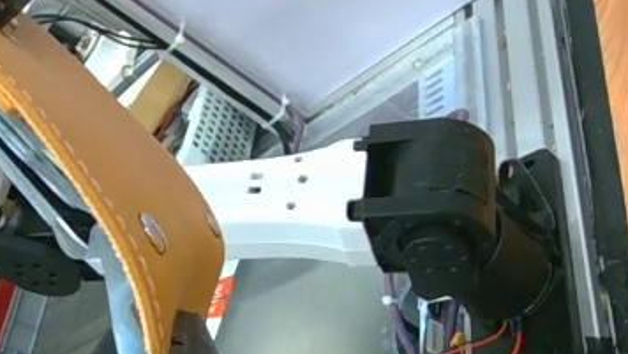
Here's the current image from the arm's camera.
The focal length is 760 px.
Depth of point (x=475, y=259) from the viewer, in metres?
0.434 m.
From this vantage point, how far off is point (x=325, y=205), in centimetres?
Looks like 43.4 cm.
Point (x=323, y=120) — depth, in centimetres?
Estimated at 81.4 cm.
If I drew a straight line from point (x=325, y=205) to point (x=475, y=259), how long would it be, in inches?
Close to 3.4 in.
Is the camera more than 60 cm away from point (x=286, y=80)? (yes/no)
yes
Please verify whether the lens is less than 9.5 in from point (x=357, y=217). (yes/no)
no
